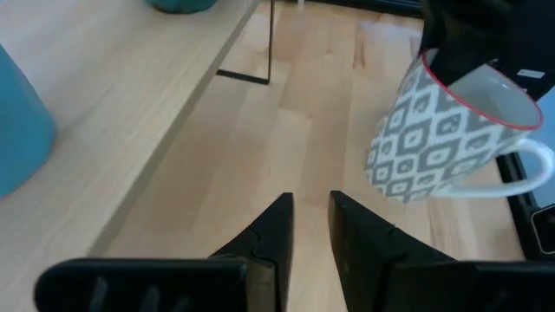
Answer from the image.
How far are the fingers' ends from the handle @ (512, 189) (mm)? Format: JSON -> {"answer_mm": 170}
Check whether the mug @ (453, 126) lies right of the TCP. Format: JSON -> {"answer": true}
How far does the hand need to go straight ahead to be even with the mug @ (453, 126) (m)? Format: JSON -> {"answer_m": 0.072}
